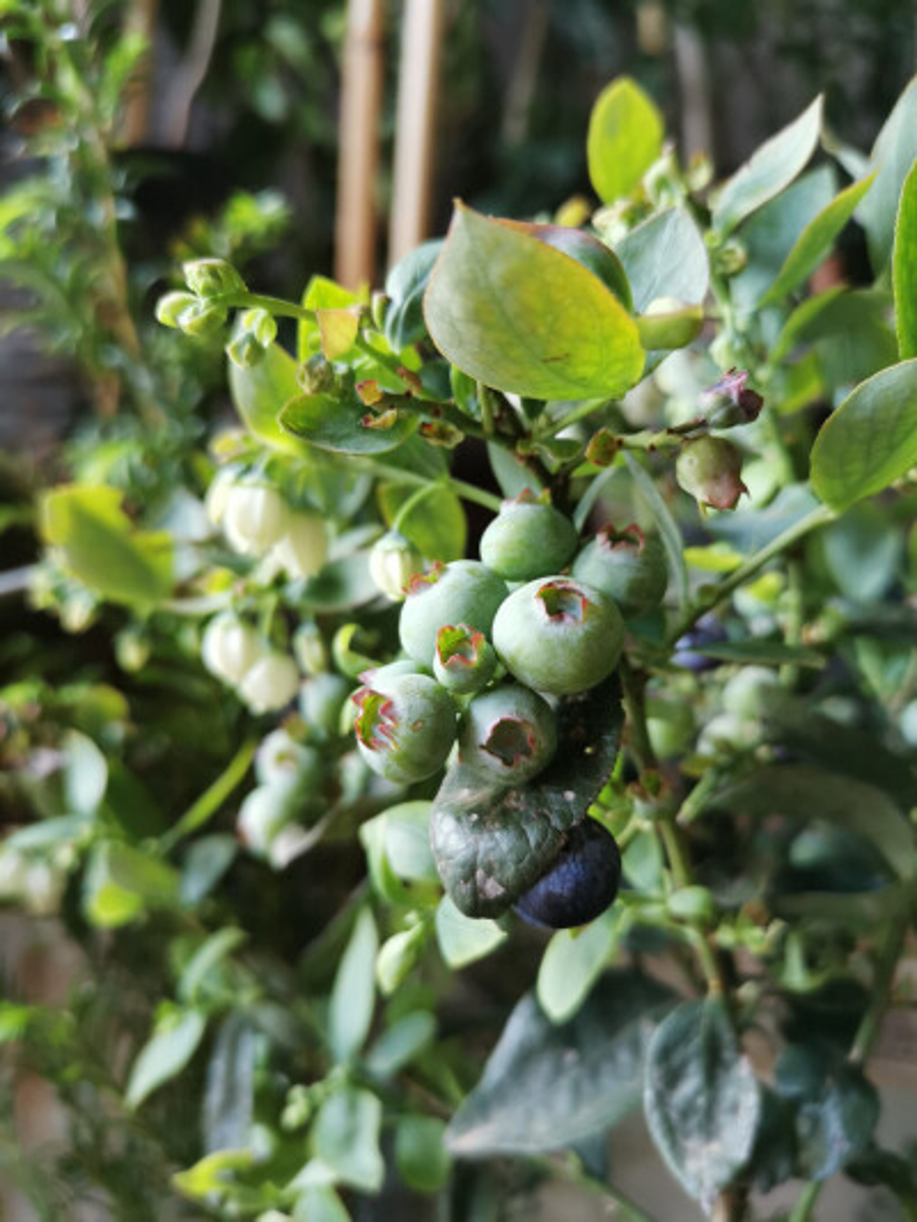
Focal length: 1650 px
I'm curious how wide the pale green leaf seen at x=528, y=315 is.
14 mm.
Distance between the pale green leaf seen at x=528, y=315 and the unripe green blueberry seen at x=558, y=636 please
31 mm.
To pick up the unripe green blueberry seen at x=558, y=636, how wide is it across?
12 mm.
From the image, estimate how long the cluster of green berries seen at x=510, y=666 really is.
39 mm.
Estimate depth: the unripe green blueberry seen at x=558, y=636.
158 mm.
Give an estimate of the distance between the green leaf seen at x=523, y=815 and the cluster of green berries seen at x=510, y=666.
15 mm.
